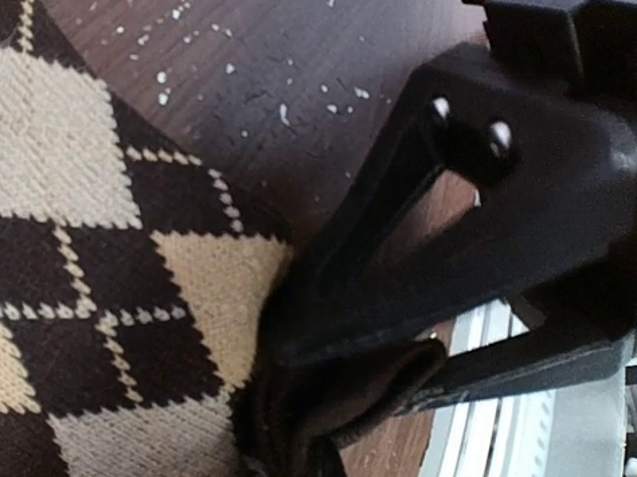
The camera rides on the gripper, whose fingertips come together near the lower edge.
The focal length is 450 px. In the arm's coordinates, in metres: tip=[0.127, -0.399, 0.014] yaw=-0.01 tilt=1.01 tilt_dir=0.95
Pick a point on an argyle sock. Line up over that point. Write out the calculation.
Argyle sock: at (19, 243)
Spot straight below the gripper: (281, 458)
Error right in the picture ≈ -0.061 m
Error up in the picture ≈ 0.039 m
Picture right, in the arm's axes = (cos(yaw), sin(yaw)) = (cos(-0.01), sin(-0.01)) = (1.000, -0.010)
Picture up, in the arm's axes = (-sin(yaw), cos(yaw)) = (0.010, 1.000)
Move = error right × picture right + error up × picture up = -0.061 × (1.000, -0.010) + 0.039 × (0.010, 1.000) = (-0.061, 0.040) m
Goal = tip + move = (0.127, -0.399) + (-0.061, 0.040) = (0.066, -0.359) m
Distance to move = √((-0.061)² + 0.040²) = 0.073 m
Lined up already (within 0.02 m)? 0.073 ≥ 0.02, so no
